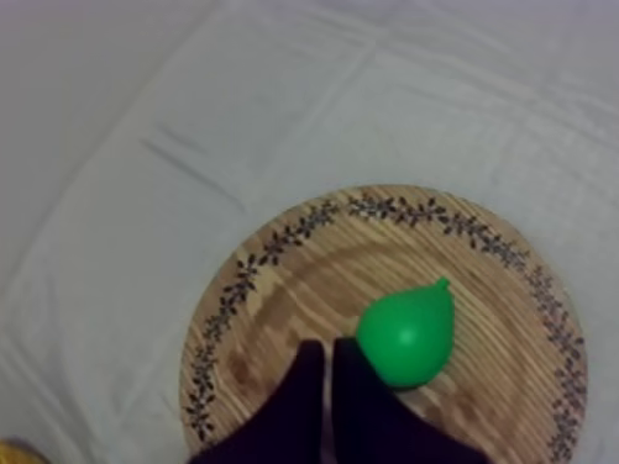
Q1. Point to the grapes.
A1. not in this picture

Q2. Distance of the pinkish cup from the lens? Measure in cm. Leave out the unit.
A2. no pinkish cup in view

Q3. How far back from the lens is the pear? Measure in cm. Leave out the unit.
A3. 32.5

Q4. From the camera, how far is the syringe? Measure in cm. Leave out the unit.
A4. no syringe in view

